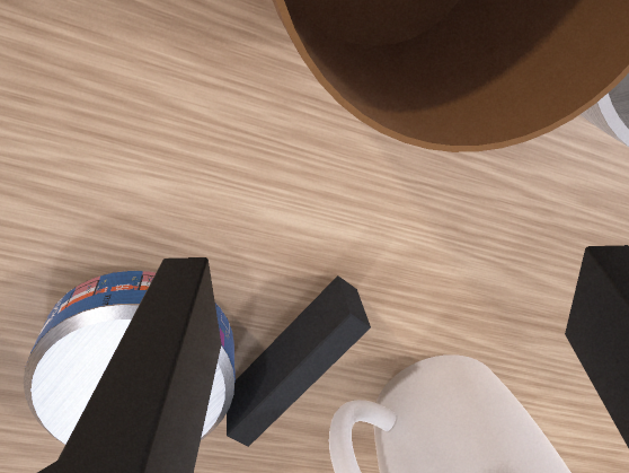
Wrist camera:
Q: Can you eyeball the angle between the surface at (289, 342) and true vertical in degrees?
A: 0
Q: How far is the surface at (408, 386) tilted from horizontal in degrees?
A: 82
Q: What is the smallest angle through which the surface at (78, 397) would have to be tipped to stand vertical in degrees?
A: 90
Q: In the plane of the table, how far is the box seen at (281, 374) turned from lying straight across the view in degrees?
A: 48
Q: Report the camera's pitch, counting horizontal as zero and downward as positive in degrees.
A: 62
